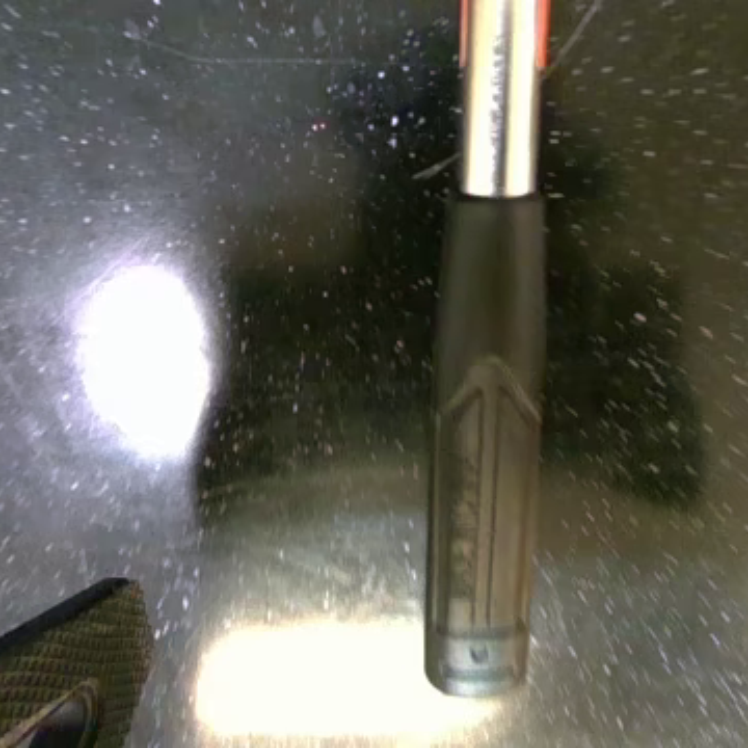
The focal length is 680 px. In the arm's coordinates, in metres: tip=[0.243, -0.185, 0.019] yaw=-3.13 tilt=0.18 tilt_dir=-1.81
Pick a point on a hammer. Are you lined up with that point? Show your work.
Hammer: at (485, 456)
Going straight down, the gripper lands at: (460, 563)
Gap right in the picture ≈ 0.003 m
Gap up in the picture ≈ 0.018 m
Picture right, in the arm's axes = (cos(yaw), sin(yaw)) = (cos(-3.13), sin(-3.13)) = (-1.000, -0.012)
Picture up, in the arm's axes = (-sin(yaw), cos(yaw)) = (0.012, -1.000)
Move = gap right · picture right + gap up · picture up = 0.003 · (-1.000, -0.012) + 0.018 · (0.012, -1.000) = (-0.003, -0.018) m
Goal = tip + move = (0.243, -0.185) + (-0.003, -0.018) = (0.240, -0.203) m
Distance to move = √((-0.003)² + (-0.018)²) = 0.018 m
Lined up (within 0.02 m)? 0.018 < 0.02, so yes
